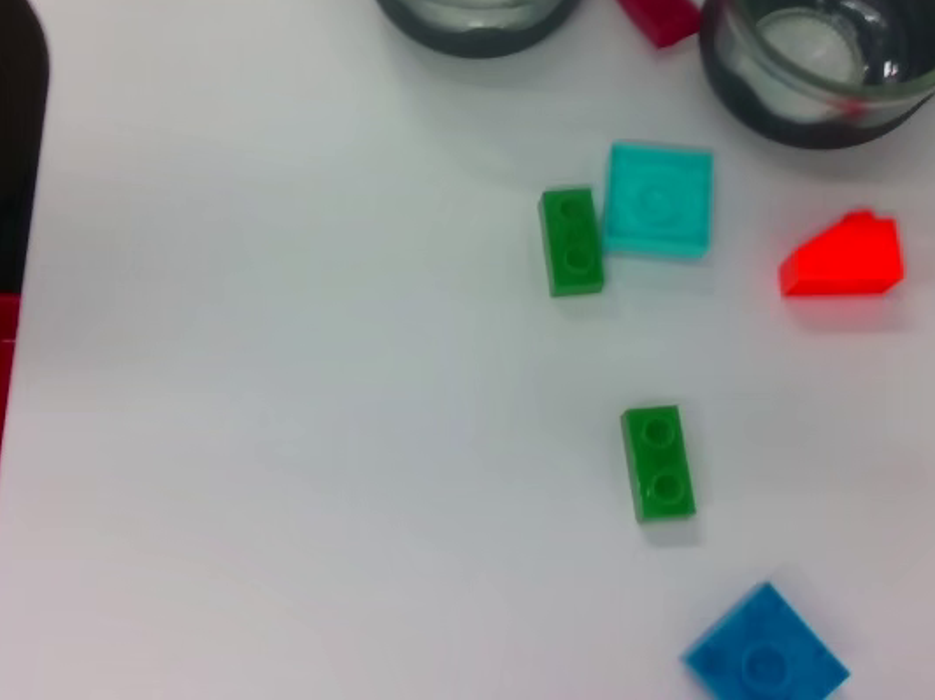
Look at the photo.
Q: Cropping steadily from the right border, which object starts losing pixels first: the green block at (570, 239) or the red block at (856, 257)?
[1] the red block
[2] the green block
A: 1
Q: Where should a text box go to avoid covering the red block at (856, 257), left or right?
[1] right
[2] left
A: 2
